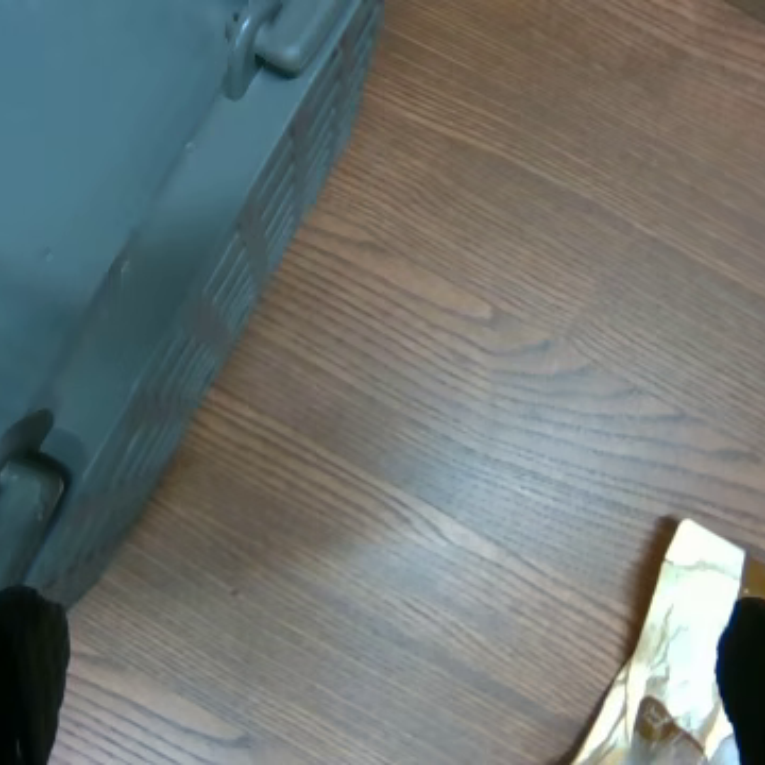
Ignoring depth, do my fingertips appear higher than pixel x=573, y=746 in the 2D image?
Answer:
Yes.
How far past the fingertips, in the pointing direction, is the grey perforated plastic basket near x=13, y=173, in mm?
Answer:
Estimated 334 millimetres.
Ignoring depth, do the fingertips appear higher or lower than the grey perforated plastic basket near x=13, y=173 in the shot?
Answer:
The fingertips are lower in the shot.
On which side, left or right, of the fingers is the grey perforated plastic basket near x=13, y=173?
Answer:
Left for the grey perforated plastic basket near x=13, y=173.
